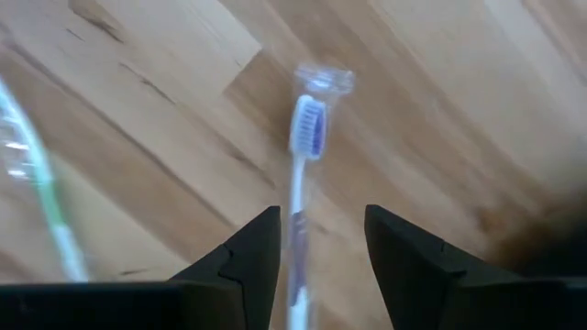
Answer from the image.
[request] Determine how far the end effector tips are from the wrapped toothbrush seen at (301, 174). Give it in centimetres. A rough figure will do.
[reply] The fingertips are 7 cm from the wrapped toothbrush seen at (301, 174).
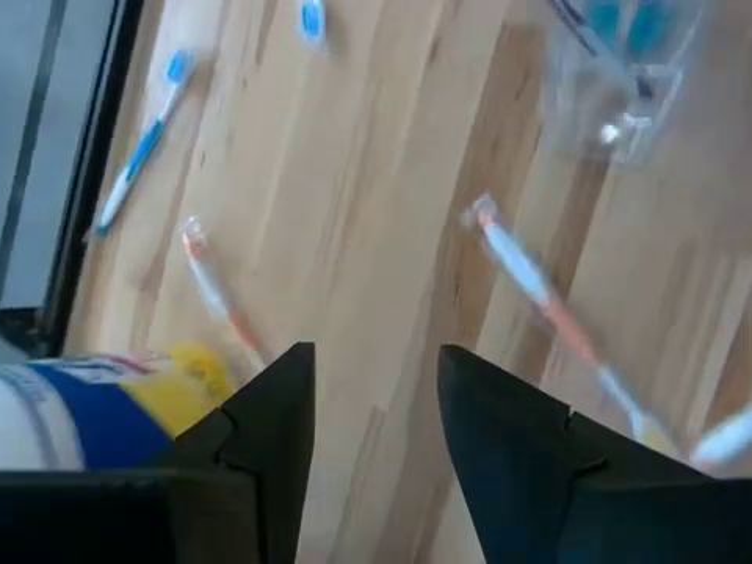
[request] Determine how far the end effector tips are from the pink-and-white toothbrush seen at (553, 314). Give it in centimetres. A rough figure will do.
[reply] The fingertips are 25 cm from the pink-and-white toothbrush seen at (553, 314).
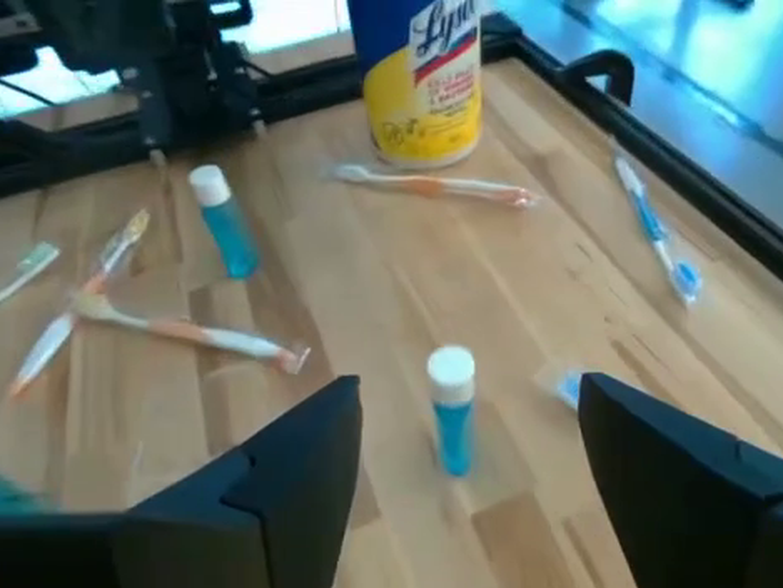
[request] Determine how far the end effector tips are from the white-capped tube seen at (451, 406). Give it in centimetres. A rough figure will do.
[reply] The fingertips are 15 cm from the white-capped tube seen at (451, 406).
